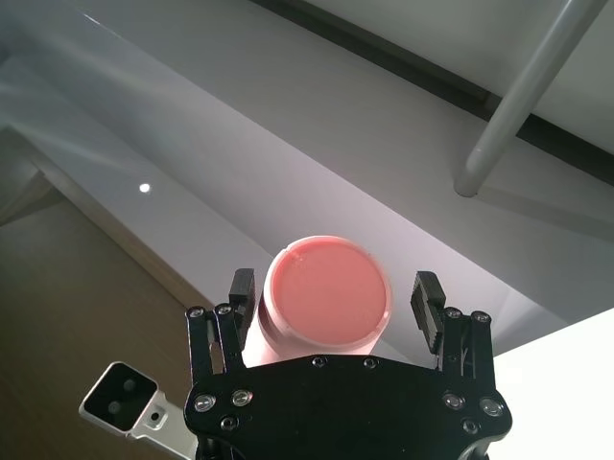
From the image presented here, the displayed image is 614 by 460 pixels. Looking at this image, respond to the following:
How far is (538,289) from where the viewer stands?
623 millimetres

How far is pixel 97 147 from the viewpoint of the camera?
1.469m

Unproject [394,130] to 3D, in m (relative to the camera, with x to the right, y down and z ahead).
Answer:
(0.187, -0.227, 0.827)

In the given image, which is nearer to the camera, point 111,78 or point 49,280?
point 111,78

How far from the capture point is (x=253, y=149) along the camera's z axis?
88.2 centimetres

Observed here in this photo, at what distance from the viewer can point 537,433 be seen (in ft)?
1.330

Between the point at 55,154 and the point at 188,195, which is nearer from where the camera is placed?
the point at 188,195

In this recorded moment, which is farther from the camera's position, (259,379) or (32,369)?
(32,369)

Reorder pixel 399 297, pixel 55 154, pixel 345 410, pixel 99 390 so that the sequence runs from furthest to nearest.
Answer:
pixel 55 154, pixel 399 297, pixel 99 390, pixel 345 410

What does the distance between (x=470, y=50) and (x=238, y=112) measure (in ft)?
1.662

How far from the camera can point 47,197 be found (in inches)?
55.29

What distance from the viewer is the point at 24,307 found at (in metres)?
1.202

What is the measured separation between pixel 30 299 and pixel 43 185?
0.464m

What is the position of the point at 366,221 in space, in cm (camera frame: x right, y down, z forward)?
(11.8, -2.5, 77.2)

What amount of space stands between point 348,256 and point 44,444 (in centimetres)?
124.8

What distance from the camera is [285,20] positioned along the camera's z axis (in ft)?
3.455

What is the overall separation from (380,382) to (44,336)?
137.2cm

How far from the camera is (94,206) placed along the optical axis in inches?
53.62

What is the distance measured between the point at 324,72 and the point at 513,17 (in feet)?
1.358

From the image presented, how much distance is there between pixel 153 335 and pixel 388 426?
48.69 inches

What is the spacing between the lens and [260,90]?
2.863ft

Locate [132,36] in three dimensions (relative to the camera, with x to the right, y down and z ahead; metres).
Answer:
(-0.455, -0.510, 0.967)

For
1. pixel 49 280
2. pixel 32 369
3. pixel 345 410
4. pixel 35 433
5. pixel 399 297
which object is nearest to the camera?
pixel 345 410
